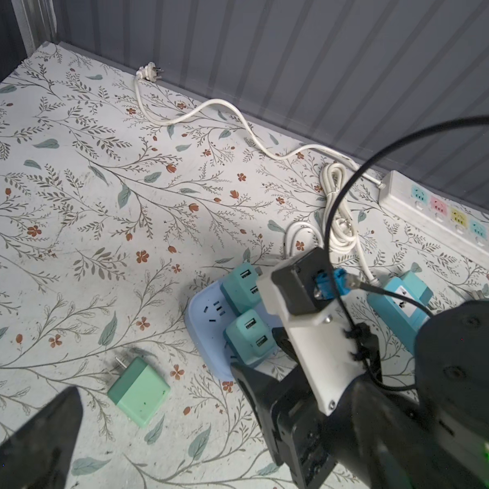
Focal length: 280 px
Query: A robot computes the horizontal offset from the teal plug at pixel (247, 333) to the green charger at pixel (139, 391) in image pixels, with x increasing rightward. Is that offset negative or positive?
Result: Negative
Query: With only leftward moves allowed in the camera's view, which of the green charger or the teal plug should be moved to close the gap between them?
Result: The teal plug
